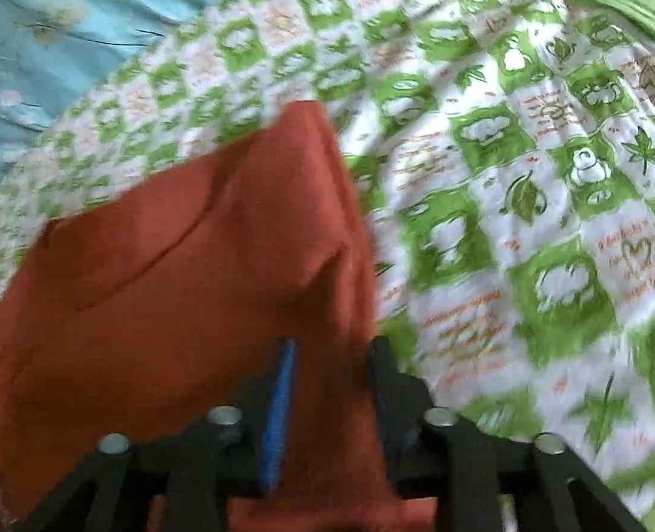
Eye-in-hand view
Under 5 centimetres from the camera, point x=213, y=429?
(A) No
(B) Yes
A
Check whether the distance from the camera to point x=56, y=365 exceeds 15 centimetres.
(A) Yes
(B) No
A
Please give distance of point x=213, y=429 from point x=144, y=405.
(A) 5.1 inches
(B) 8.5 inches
A
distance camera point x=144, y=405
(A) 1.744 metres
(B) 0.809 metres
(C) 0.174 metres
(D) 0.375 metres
C
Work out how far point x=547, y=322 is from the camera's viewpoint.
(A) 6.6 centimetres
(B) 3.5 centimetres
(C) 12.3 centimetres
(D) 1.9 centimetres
C
